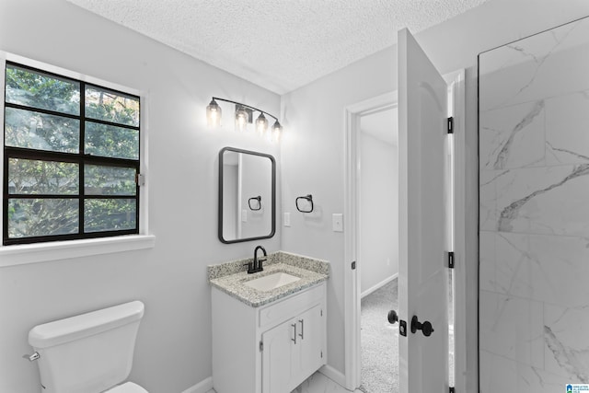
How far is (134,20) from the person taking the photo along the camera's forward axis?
1.41 metres

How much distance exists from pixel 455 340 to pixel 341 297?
740 millimetres

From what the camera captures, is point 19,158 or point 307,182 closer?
point 19,158

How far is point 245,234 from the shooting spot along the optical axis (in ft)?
6.65

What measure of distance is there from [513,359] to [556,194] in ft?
2.64

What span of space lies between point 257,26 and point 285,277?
5.77ft

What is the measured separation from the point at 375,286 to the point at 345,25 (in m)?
3.45

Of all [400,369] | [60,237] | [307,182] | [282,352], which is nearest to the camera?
[400,369]

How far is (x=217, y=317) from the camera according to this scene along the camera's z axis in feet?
5.72

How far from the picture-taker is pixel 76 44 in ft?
4.28

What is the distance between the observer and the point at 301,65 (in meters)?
1.86

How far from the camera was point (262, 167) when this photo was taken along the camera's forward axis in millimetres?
2176

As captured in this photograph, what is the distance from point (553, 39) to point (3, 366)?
285 cm

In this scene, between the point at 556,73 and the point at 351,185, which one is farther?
the point at 351,185

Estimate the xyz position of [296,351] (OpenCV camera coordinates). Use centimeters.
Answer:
(2, 106, 170)

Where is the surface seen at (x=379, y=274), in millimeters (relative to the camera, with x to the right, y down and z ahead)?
(1336, 1228, 3912)

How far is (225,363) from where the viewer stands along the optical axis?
1.68 meters

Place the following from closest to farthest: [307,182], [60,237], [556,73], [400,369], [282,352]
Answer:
[400,369] < [556,73] < [60,237] < [282,352] < [307,182]

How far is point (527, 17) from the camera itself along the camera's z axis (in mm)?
1164

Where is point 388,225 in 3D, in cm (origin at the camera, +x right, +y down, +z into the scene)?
(161, 50, 425)

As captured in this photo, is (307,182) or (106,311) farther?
(307,182)

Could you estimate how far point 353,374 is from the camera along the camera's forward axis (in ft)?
5.92

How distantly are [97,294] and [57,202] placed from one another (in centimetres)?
53
